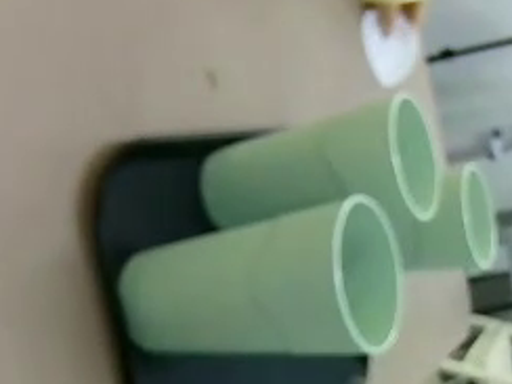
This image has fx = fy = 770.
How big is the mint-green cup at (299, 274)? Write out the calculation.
Physical size ≈ 17.1 cm
Opposite edges: (120, 274), (399, 274)
Size in the image = 399 - 120 = 279 px
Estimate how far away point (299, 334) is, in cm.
40.6
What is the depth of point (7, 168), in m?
0.413
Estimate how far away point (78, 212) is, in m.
0.458
